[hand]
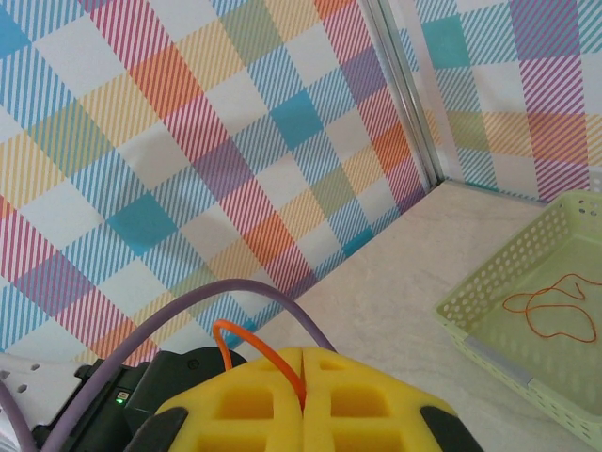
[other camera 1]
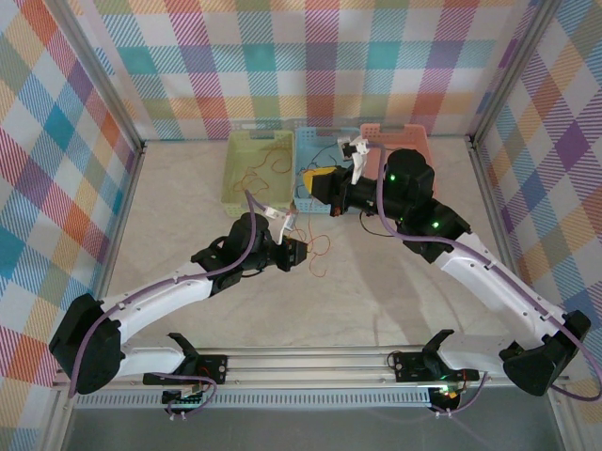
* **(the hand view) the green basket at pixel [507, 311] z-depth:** 52.4 cm
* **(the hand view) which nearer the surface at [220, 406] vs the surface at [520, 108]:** the surface at [220, 406]
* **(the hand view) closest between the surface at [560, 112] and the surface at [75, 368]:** the surface at [75, 368]
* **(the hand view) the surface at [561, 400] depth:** 34.2 cm
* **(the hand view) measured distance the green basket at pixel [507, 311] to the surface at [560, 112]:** 31.3 cm
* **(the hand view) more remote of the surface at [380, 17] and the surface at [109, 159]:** the surface at [380, 17]
